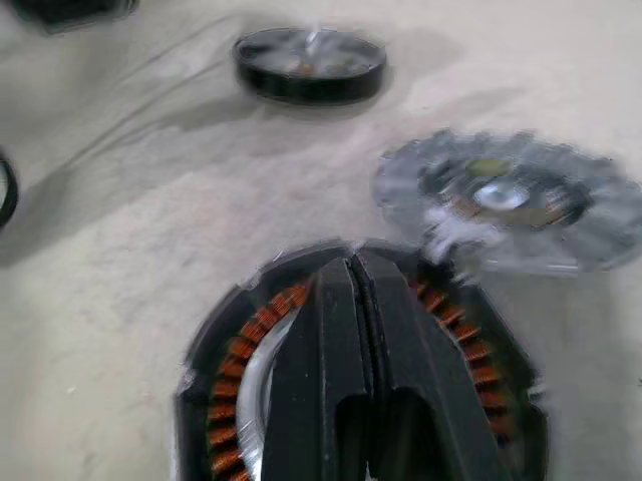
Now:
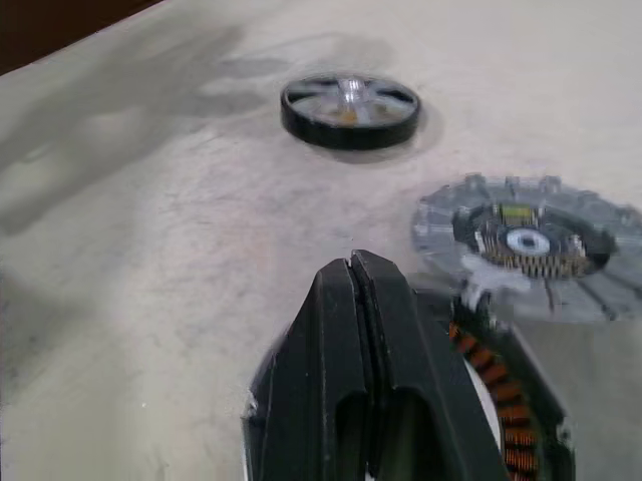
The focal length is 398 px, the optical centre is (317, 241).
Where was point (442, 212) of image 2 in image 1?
[408, 169]
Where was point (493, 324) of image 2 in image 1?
[459, 278]
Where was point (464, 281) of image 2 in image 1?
[429, 235]
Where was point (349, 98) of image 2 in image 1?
[309, 51]
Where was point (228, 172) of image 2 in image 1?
[178, 135]
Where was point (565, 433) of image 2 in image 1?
[537, 394]
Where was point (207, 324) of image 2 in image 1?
[147, 296]
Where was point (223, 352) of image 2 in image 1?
[164, 326]
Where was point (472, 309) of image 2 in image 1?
[438, 263]
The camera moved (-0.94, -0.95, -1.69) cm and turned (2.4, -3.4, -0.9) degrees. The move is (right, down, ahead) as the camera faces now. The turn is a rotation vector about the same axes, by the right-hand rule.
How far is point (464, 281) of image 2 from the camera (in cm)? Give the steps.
Same point in image 1: (429, 235)
Lens distortion: small
Without the rotation = (429, 235) rotated by (-2.4, 3.4, 0.9) degrees = (455, 254)
Disparity in y = 254 − 281 = -27 px
Pixels from centre = 254 − 241 = 13 px
Depth = (focal length × move down − pixels from centre × move ahead) / disparity = (398 × (-0.95) − 13 × (-1.69)) / (-27) = (-378.1 − (-21.97)) / (-27) = -356.13 / (-27) = 13.2 cm
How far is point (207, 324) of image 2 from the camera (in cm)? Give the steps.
Same point in image 1: (147, 296)
Lens distortion: small
Without the rotation = (147, 296) rotated by (-2.4, 3.4, 0.9) degrees = (172, 309)
Disparity in x = 172 − 207 = -35 px
Pixels from centre = 172 − 317 = -145 px
Depth = (focal length × move right − pixels from centre × move ahead) / disparity = (398 × (-0.94) − (-145) × (-1.69)) / (-35) = (-374.12 − 245.05) / (-35) = -619.17 / (-35) = 17.7 cm
